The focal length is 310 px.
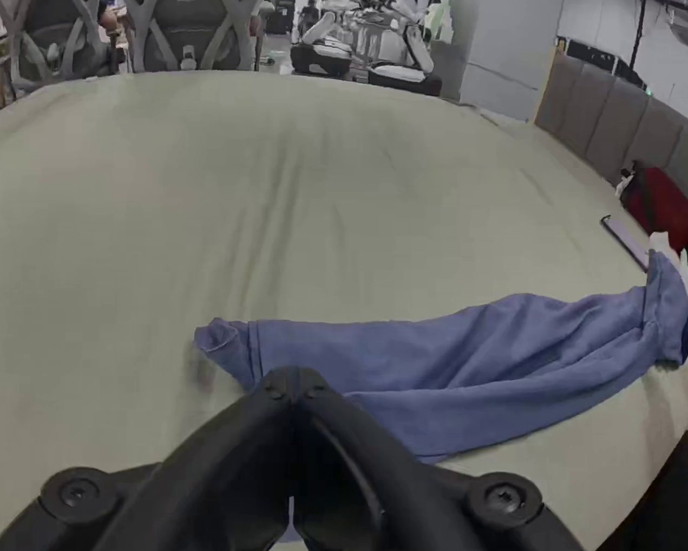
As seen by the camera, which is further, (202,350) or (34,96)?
(34,96)

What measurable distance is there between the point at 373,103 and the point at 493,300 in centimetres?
61.4

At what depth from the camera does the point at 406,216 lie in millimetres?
344

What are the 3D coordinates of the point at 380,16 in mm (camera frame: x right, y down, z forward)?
(531, -2782, 2569)

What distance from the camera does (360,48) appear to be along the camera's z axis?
3.129 metres

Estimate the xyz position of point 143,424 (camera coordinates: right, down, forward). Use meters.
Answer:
(-0.109, 0.090, 0.139)

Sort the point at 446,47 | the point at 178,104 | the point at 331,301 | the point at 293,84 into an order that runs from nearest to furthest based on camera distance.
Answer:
the point at 331,301, the point at 178,104, the point at 293,84, the point at 446,47

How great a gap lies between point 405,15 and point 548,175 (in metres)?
2.414

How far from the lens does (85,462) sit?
0.359 feet

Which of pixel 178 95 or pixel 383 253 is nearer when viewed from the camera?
pixel 383 253

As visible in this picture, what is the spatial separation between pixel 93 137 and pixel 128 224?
27.6 cm

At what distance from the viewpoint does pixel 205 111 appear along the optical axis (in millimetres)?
470

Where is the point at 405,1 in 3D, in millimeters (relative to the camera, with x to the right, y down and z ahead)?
(678, -2378, 1986)

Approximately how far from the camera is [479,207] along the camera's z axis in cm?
40.6

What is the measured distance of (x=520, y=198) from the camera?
46.9 cm

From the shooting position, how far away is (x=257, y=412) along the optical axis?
0.084 meters

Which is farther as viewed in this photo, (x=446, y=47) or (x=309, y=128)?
(x=446, y=47)

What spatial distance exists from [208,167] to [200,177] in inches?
1.06

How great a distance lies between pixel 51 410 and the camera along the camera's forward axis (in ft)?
0.388

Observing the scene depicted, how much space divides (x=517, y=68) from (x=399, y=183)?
3305mm

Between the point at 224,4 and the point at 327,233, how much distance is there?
927 millimetres

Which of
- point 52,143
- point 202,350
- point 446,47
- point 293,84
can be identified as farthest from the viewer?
point 446,47

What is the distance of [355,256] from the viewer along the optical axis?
0.278 metres
